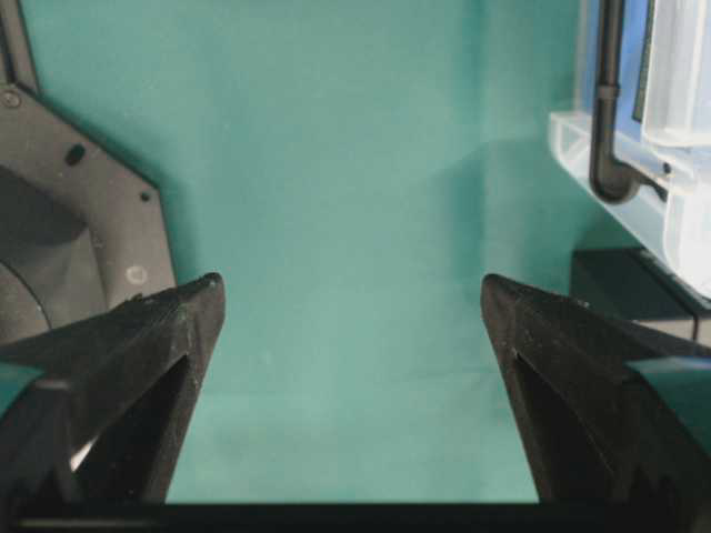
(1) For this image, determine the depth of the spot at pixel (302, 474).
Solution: ~0.467 m
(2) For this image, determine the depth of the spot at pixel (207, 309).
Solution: ~0.153 m
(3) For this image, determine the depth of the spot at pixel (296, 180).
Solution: ~0.388 m
